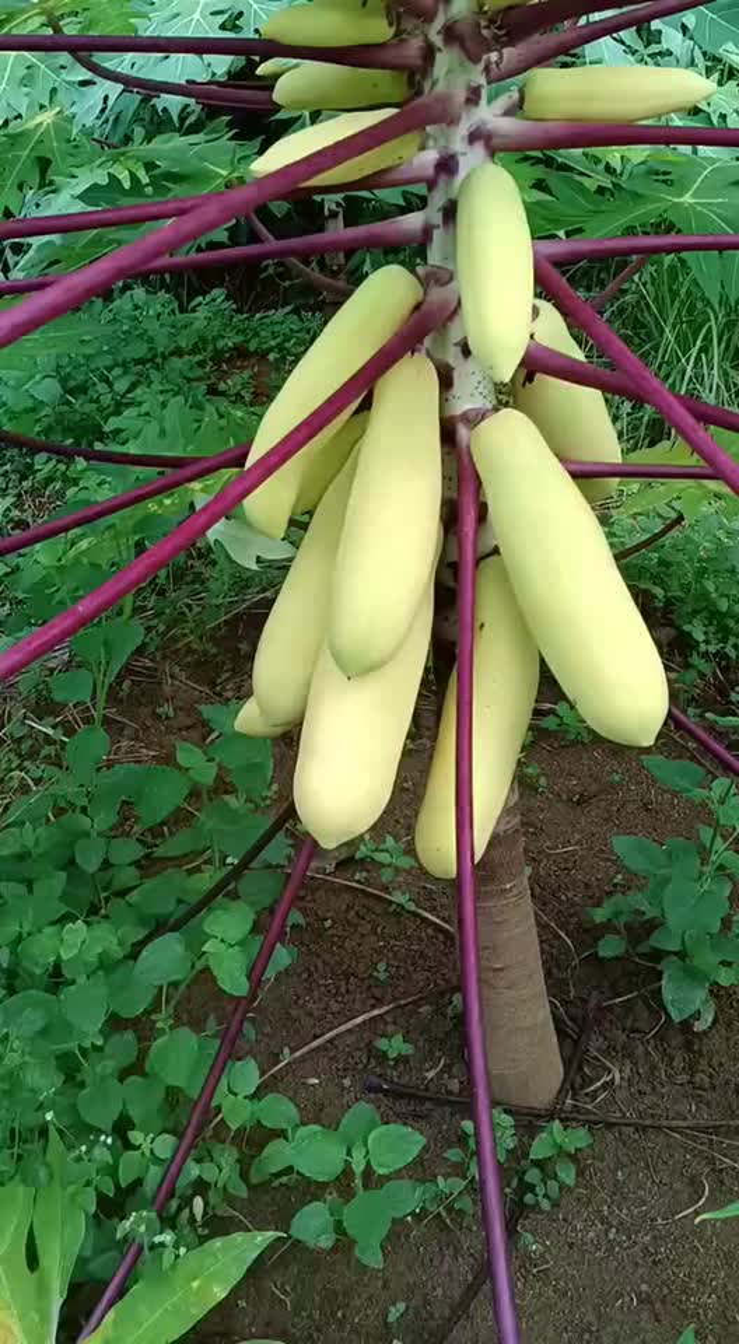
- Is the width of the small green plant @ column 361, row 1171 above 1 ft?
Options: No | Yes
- No
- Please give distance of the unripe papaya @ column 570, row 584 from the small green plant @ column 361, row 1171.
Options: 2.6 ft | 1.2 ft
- 2.6 ft
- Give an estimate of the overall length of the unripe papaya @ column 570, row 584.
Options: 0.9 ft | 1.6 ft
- 0.9 ft
